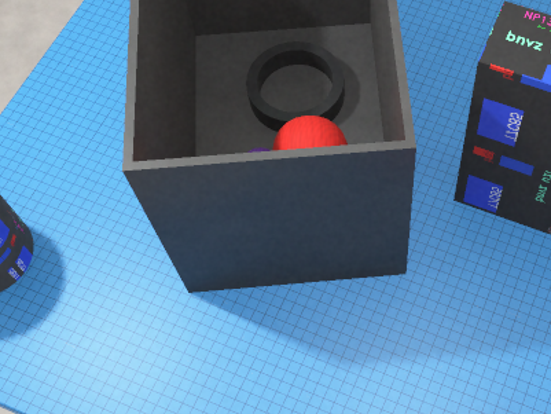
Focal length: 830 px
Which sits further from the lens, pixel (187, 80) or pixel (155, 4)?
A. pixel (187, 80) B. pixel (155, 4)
A
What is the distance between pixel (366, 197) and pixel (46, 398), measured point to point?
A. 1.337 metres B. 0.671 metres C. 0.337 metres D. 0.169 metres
C
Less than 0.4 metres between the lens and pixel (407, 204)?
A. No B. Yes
A
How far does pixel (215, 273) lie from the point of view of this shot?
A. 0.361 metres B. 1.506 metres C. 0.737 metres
C
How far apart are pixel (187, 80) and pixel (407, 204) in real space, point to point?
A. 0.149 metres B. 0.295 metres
B
